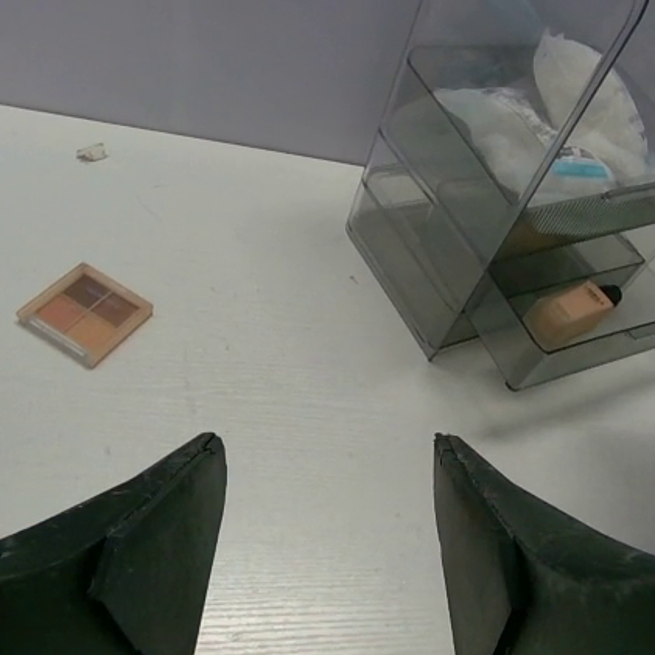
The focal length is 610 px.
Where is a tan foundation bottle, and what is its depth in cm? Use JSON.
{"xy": [567, 315], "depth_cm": 46.0}
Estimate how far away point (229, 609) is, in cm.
36.2
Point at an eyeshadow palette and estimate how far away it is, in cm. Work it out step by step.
Location: (86, 311)
Endpoints: (47, 289), (123, 338)
Apparent size = √((123 − 47)² + (338 − 289)²) = 90 px
Real size ≈ 7.0 cm
Depth = focal length × real size ÷ apparent size = 610 × 7.0 ÷ 90 = 47.4 cm
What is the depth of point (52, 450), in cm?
39.0
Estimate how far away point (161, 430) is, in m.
0.418
